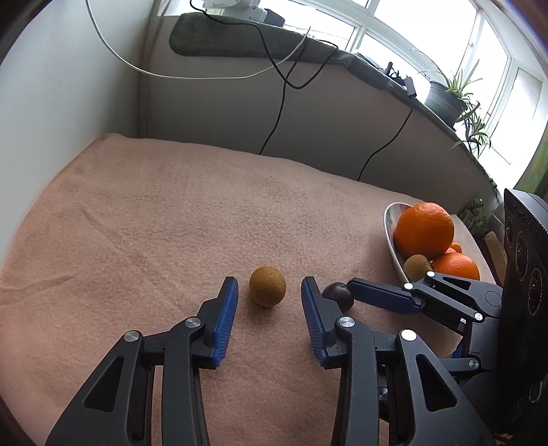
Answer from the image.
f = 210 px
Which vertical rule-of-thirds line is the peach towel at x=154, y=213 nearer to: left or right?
left
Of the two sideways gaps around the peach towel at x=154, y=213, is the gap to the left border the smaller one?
yes
